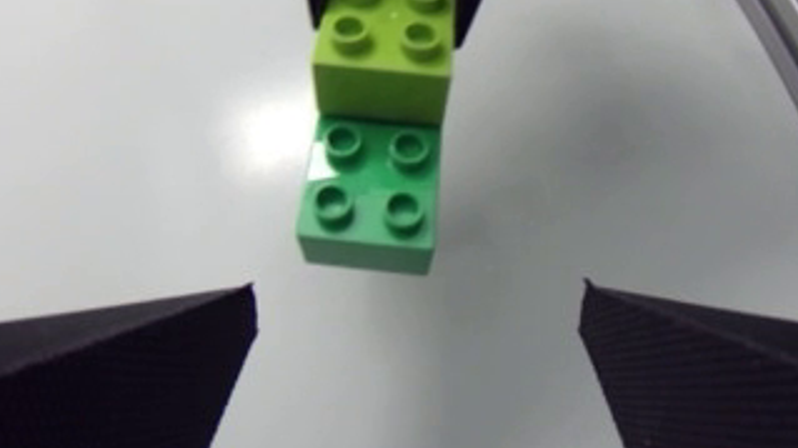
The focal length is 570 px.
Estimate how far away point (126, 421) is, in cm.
6.3
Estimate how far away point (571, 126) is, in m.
0.26
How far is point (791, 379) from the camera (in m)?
0.05
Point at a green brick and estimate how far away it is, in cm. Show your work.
Position in the image: (381, 53)
Opposite edges: (317, 42), (451, 53)
Apparent span = sqrt((451 - 317)^2 + (53 - 42)^2) = 134 px
Actual span: about 3.1 cm
Depth = focal length * actual span / apparent span = 570 * 3.1 / 134 = 13.2 cm
